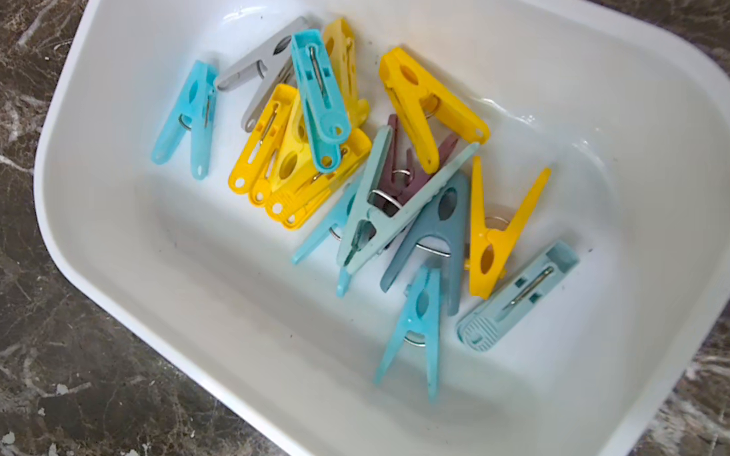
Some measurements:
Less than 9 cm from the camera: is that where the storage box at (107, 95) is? Nope.
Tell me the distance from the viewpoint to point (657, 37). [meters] 0.14 m.
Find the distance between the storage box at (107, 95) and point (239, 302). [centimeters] 11 cm.
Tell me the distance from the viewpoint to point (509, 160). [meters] 0.21 m.
